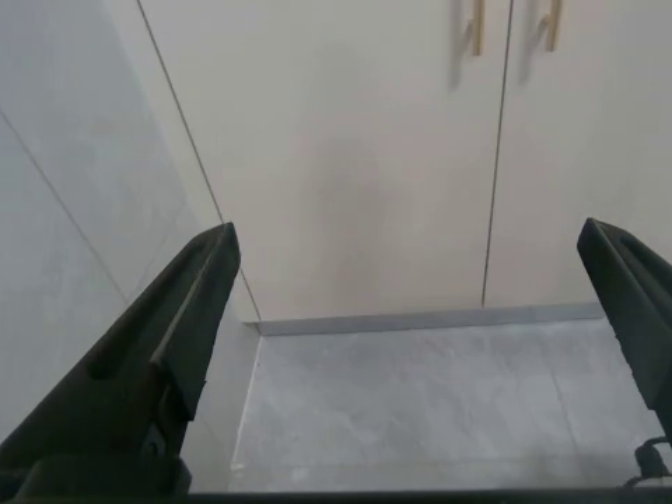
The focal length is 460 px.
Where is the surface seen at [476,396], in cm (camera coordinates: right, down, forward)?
(24.7, 25.5, 77.8)

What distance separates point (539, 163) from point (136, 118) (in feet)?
1.653

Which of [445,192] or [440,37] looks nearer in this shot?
[440,37]

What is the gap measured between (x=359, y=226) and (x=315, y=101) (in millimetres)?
197

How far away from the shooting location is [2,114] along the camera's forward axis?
376 millimetres

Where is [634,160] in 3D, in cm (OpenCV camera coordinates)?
(40.6, -12.5, 58.4)

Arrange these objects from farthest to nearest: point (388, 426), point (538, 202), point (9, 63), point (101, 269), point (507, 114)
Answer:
point (388, 426), point (538, 202), point (507, 114), point (101, 269), point (9, 63)

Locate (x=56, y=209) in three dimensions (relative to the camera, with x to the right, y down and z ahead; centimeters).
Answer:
(-24.3, -3.7, 42.0)

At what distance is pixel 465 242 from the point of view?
0.688 m

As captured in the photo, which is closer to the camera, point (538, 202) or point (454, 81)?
point (454, 81)

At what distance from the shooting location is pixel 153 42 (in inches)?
20.70

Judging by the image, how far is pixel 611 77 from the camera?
51.5 centimetres

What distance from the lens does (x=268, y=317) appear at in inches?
32.68

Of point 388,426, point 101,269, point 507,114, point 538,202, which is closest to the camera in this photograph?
point 101,269

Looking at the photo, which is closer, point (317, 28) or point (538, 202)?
point (317, 28)

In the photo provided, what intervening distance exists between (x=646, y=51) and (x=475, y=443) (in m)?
0.603

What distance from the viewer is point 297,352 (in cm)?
90.2

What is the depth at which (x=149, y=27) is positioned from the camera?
0.518 m

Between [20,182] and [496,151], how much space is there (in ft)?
1.667

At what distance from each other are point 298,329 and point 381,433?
266mm

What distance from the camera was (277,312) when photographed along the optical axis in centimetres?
81.9

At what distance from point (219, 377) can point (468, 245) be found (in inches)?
17.46

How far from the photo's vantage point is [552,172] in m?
0.602
